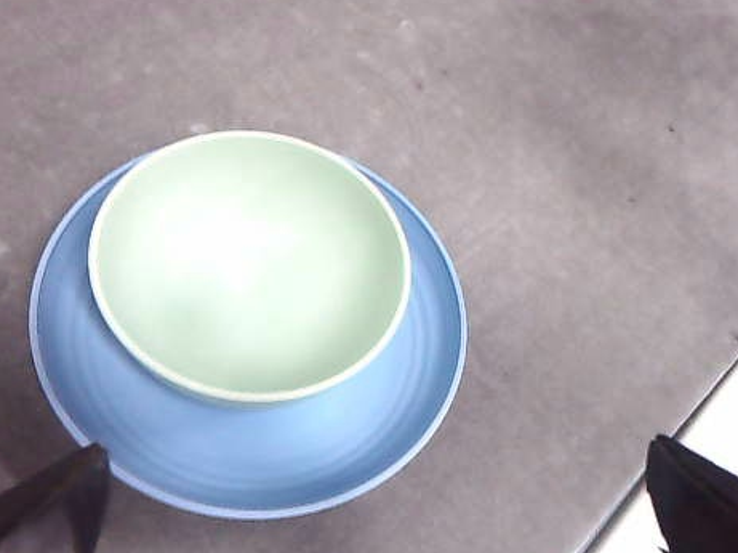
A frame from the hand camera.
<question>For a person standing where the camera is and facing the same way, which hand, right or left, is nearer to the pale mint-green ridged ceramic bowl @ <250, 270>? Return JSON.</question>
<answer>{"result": "left"}</answer>
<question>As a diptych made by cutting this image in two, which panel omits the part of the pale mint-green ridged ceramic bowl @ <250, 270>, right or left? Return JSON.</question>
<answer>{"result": "right"}</answer>
